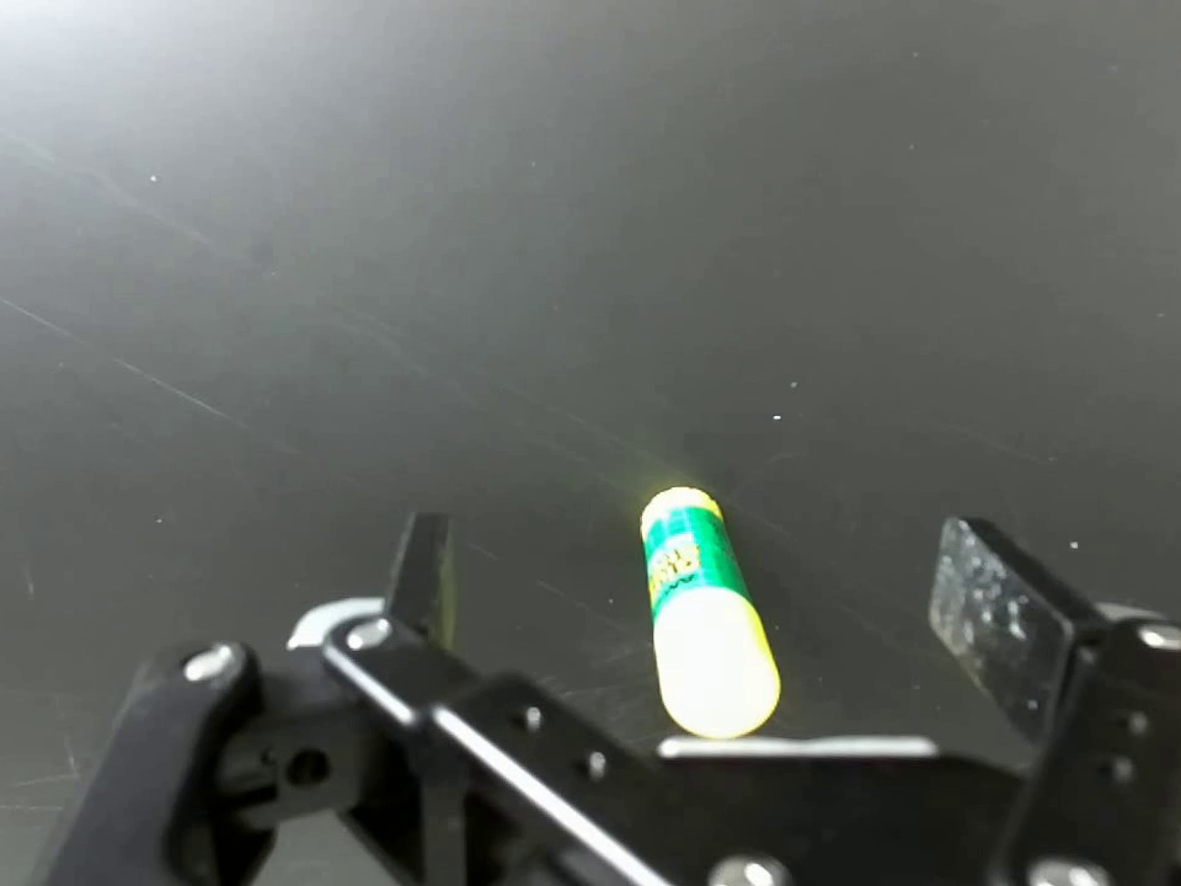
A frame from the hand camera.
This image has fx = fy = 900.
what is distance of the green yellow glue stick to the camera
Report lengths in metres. 0.236 m
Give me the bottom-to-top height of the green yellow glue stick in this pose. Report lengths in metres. 0.114 m
